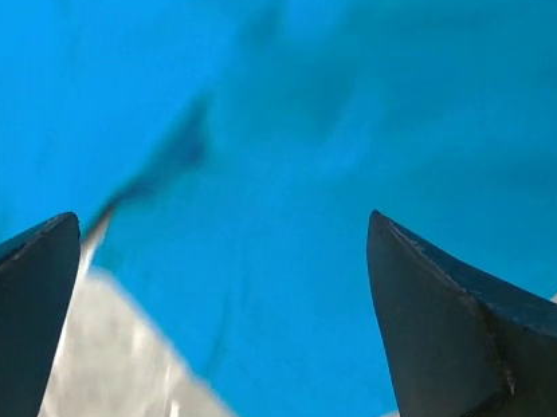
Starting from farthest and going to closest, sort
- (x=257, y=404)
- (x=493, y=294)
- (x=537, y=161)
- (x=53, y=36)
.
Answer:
(x=257, y=404)
(x=53, y=36)
(x=537, y=161)
(x=493, y=294)

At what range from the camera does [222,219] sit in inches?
10.89

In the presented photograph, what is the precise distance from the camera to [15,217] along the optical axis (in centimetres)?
30.9

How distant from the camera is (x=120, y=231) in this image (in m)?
0.29

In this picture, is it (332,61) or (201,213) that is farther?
(201,213)

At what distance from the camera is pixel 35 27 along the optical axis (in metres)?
0.28

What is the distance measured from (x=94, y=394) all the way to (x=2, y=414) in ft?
0.80

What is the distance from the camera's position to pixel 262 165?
10.40 inches

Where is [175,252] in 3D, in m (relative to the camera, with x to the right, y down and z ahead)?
(-0.057, 0.024, 0.288)

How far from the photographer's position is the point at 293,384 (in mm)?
289

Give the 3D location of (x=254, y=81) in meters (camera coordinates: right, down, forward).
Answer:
(-0.012, -0.062, 0.253)

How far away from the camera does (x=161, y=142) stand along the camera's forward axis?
274 mm

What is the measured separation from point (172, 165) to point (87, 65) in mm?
72

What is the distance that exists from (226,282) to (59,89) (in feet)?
0.46

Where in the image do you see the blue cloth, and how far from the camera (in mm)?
(242, 44), 250 mm

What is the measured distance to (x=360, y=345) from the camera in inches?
10.79

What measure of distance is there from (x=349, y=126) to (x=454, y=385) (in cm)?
17.1

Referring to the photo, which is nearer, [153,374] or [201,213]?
[201,213]
